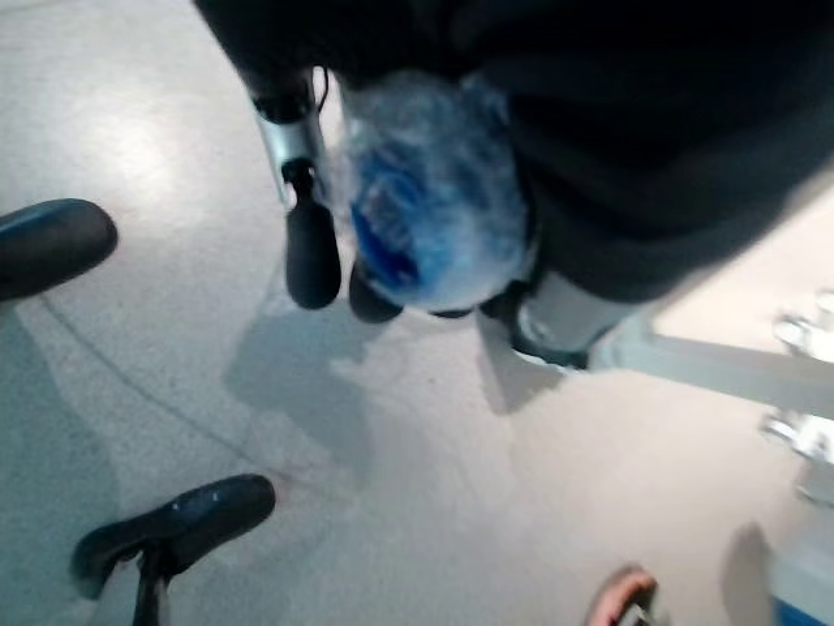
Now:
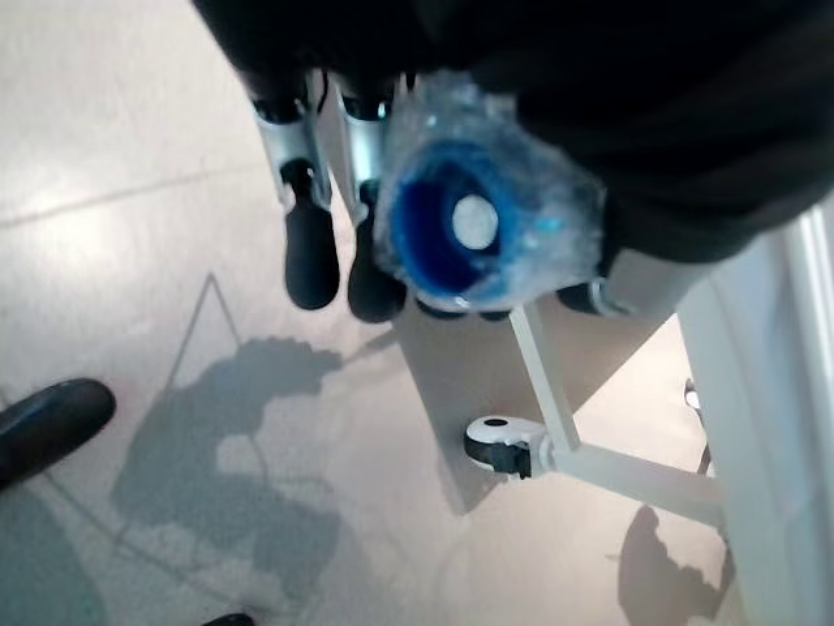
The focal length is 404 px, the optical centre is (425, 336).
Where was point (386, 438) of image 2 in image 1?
[421, 316]
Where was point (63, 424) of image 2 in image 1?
[55, 240]
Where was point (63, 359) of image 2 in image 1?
[57, 173]
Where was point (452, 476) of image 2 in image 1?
[496, 371]
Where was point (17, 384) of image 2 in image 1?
[10, 196]
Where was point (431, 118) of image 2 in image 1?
moved
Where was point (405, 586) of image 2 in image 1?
[437, 478]
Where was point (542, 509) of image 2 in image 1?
[598, 424]
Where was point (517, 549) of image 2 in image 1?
[566, 462]
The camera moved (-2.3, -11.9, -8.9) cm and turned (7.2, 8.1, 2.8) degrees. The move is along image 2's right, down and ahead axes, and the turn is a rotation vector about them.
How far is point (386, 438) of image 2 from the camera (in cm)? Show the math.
In image 1: (421, 316)
Lens distortion: small
Corrected for the turn = (421, 316) rotated by (-7.2, -8.1, -2.8) degrees = (364, 369)
Parallax in y = 369 - 438 = -69 px
Pixels from centre = 369 - 336 = 33 px
Depth = (focal length * move down - pixels from centre * move ahead) / parallax = (404 * (-11.9) - 33 * (-8.9)) / (-69) = (-4807.6 - (-293.7)) / (-69) = -4513.9 / (-69) = 65.4 cm
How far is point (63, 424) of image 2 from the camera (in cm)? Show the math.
In image 1: (55, 240)
Lens distortion: small
Corrected for the turn = (55, 240) rotated by (-7.2, -8.1, -2.8) degrees = (-60, 303)
Parallax in x = -60 - 63 = -123 px
Pixels from centre = -60 - 425 = -485 px
Depth = (focal length * move right - pixels from centre * move ahead) / parallax = (404 * (-2.3) - (-485) * (-8.9)) / (-123) = (-929.2 - 4316.5) / (-123) = -5245.7 / (-123) = 42.6 cm
